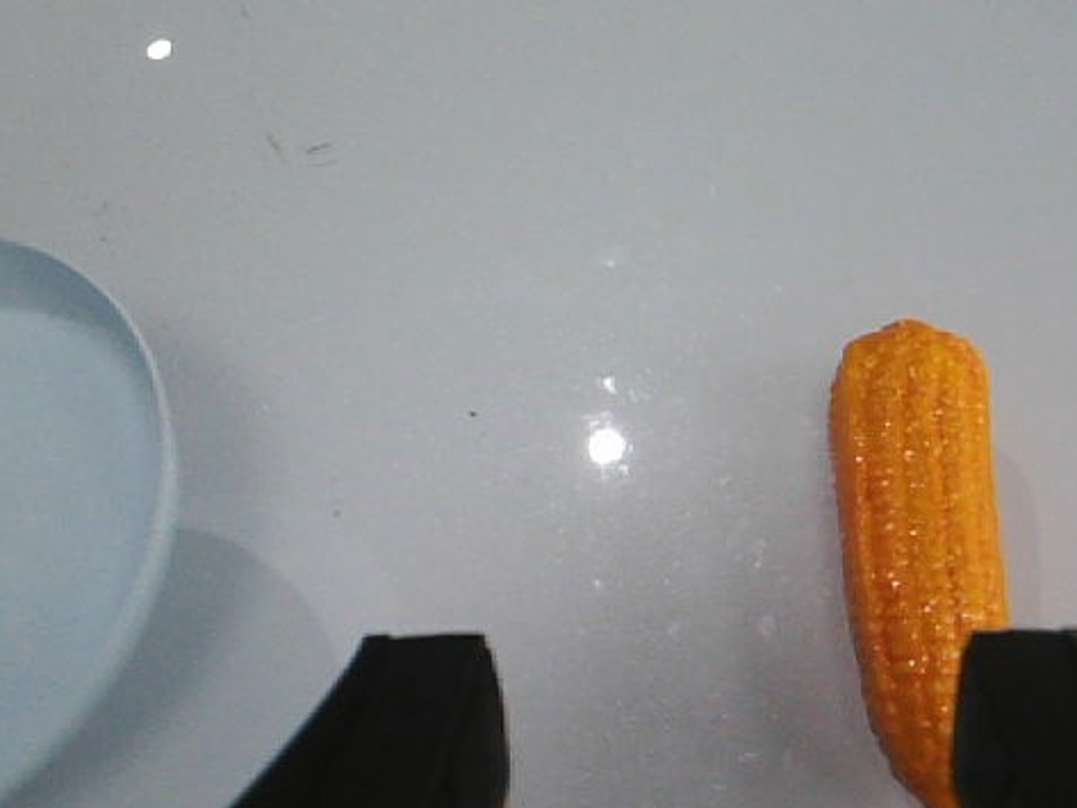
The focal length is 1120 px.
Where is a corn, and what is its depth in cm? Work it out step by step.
Location: (907, 397)
Endpoints: (845, 577), (999, 563)
Apparent size = √((999 - 845)² + (577 - 563)²) = 155 px
Physical size ≈ 4.0 cm
Distance = focal length · physical size / apparent size = 1120 · 4.0 / 155 = 28.9 cm
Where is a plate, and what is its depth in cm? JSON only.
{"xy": [78, 454], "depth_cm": 39.5}
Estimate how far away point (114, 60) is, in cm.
51.5
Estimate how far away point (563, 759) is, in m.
0.32
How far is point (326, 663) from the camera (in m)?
0.34
